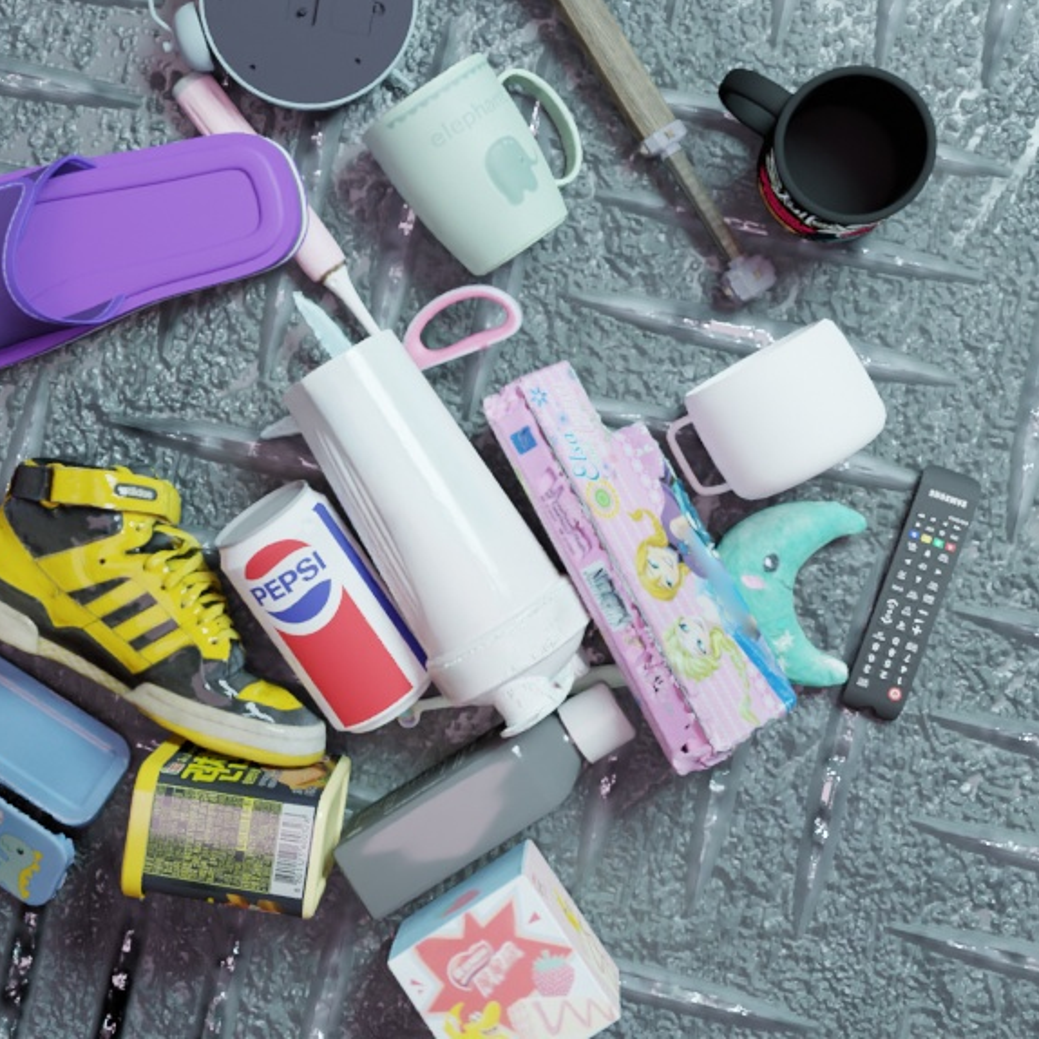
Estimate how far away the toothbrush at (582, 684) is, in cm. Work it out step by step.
Opposite edges: (398, 717), (621, 674)
True span across the line of sight ≈ 13.1 cm
Span in the image = √((621 − 398)² + (717 − 674)²) = 227 px
Focal length ≈ 1660 px
Distance = focal length × true span / span in the image = 1660 × 13.1 / 227 = 95.8 cm
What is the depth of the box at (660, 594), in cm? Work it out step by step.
Opposite edges: (535, 370), (735, 748)
True span across the line of sight ≈ 23.3 cm
Span in the image = √((735 − 535)² + (748 − 370)²) = 428 px
Distance = focal length × true span / span in the image = 1660 × 23.3 / 428 = 90.4 cm
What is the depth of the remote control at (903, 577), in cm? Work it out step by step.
Opposite edges: (954, 472), (869, 715)
True span across the line of sight ≈ 14.4 cm
Span in the image = √((954 − 869)² + (715 − 472)²) = 257 px
Distance = focal length × true span / span in the image = 1660 × 14.4 / 257 = 93.0 cm
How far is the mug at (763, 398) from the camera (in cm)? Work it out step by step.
Opposite edges: (678, 468), (865, 367)
True span across the line of sight ≈ 11.6 cm
Span in the image = √((865 − 678)² + (468 − 367)²) = 213 px
Distance = focal length × true span / span in the image = 1660 × 11.6 / 213 = 90.4 cm
